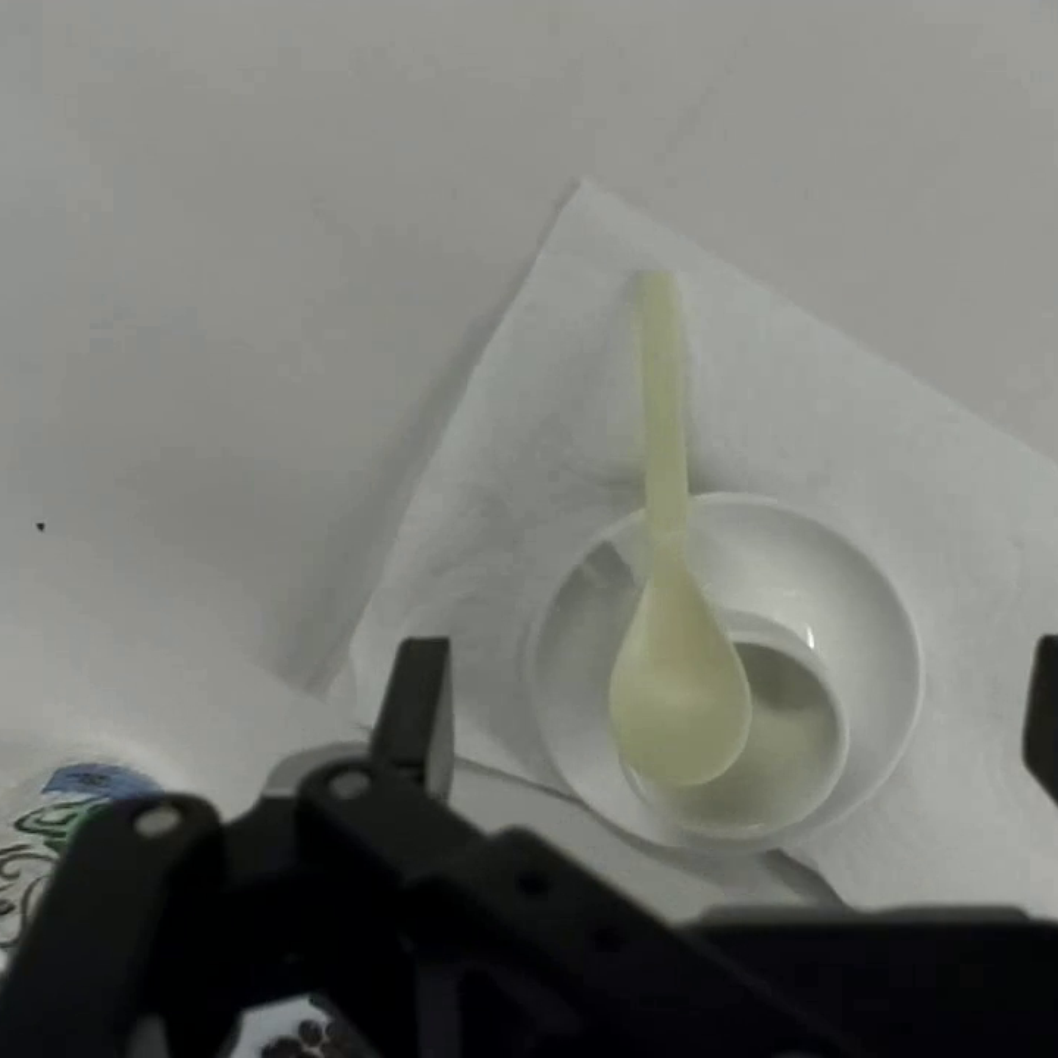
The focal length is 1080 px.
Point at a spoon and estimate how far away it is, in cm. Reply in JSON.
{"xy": [676, 685], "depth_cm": 27.7}
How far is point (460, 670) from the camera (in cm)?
34.9
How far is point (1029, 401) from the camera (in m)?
0.32
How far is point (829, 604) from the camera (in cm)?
31.8
